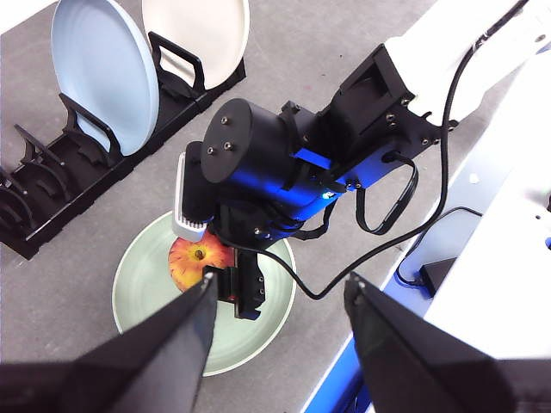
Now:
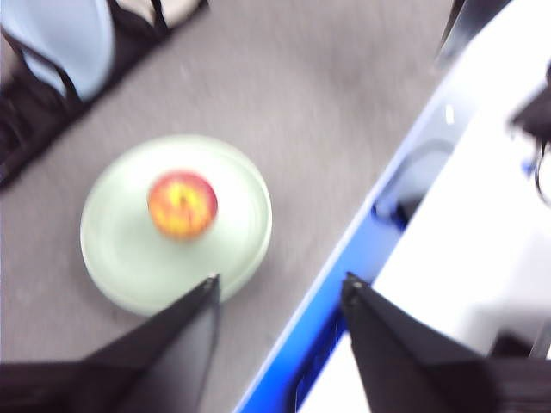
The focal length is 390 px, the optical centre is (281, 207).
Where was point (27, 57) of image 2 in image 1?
[80, 119]
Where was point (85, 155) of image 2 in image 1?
[124, 211]
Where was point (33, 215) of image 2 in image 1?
[70, 267]
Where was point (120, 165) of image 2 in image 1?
[155, 224]
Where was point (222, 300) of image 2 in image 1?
[243, 366]
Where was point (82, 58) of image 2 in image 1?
[130, 123]
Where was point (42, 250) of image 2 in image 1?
[75, 303]
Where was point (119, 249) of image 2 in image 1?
[147, 306]
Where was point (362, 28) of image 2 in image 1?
hidden
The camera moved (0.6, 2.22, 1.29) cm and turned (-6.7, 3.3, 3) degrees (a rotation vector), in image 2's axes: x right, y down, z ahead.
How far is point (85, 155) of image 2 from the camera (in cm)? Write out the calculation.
Match in image 1: (124, 211)
Lens distortion: small
With the camera's turn undone = (124, 211) rotated by (6.7, -3.3, -3) degrees = (96, 174)
Disparity in y = 174 - 155 = 19 px
Pixels from centre = 174 - 207 = -33 px
Depth = (focal length · move down - pixels from centre · move ahead) / disparity = (390 · 2.22 - (-33) · 1.29) / 19 = (865.8 - (-42.57)) / 19 = 908.37 / 19 = 47.8 cm
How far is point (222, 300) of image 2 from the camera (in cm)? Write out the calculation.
Match in image 1: (243, 366)
Lens distortion: small
With the camera's turn undone = (243, 366) rotated by (6.7, -3.3, -3) degrees = (229, 318)
Disparity in y = 318 - 300 = 18 px
Pixels from centre = 318 - 207 = 111 px
Depth = (focal length · move down - pixels from centre · move ahead) / disparity = (390 · 2.22 - 111 · 1.29) / 18 = (865.8 - 143.19) / 18 = 722.61 / 18 = 40.1 cm
